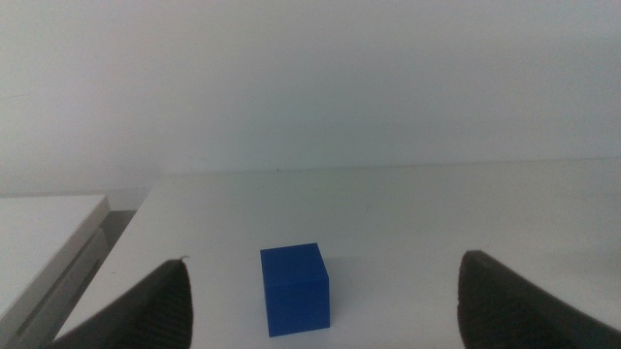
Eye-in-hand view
Compared with the jaws, is the blue cube on the left or the right?
Answer: Left
How far away along the pointing direction is the blue cube from the gripper fingertips?
Answer: 0.175 m
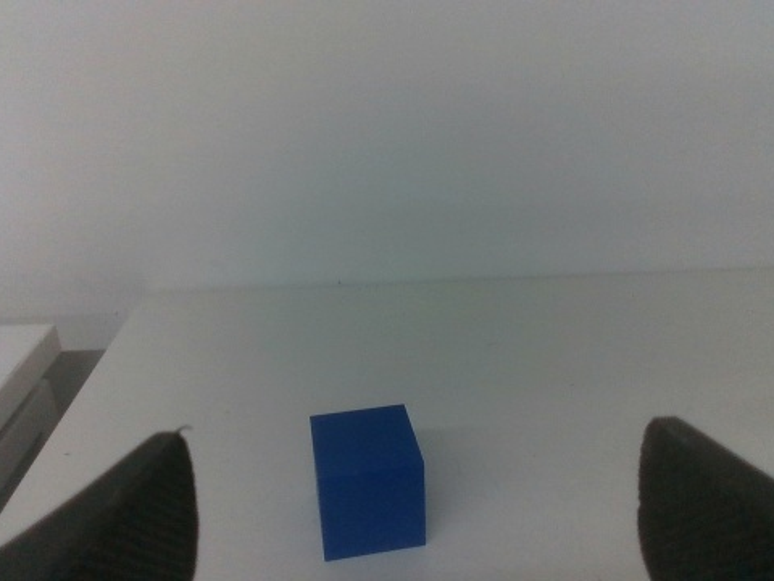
Compared with the jaws, is the blue cube on the left or the right?
Answer: Left
How far away along the pointing direction is the blue cube from the gripper fingertips?
Answer: 0.175 m
